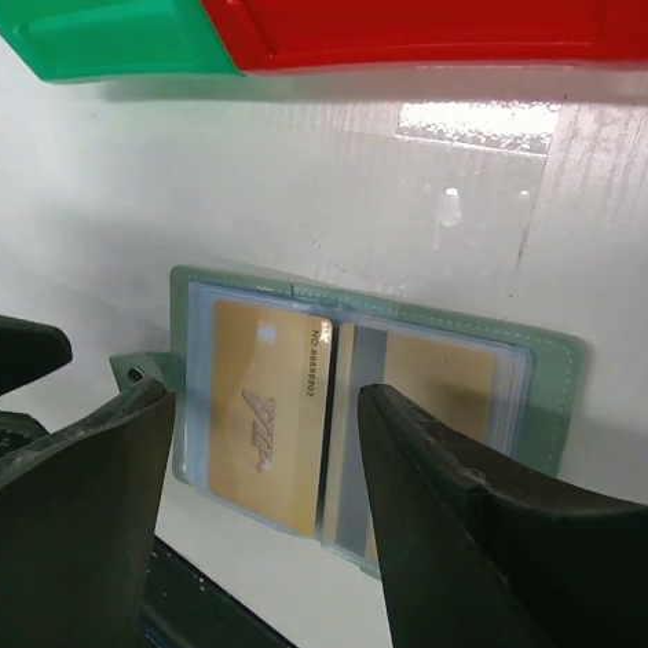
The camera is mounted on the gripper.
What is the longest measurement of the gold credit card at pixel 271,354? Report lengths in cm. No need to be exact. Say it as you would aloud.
Eight centimetres.
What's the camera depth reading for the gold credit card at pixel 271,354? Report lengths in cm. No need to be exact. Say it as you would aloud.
Twenty-one centimetres.
